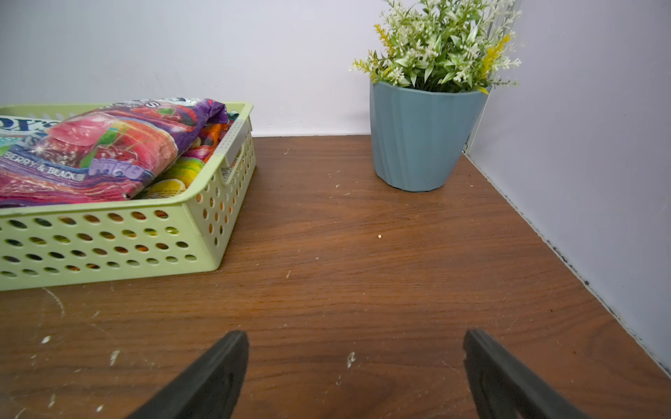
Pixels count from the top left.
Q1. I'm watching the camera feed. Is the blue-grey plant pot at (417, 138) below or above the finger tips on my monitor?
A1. above

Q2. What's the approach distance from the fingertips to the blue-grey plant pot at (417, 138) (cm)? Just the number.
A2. 20.6

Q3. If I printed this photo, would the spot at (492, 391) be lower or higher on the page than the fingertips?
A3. lower

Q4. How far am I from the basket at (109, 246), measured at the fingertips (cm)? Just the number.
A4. 20.1

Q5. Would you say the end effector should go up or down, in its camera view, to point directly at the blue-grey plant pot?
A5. up

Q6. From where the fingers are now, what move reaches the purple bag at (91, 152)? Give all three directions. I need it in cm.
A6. 19.2 to the left, 4.5 up, 11.3 forward

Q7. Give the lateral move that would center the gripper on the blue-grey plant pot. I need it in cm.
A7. 8.2 to the right

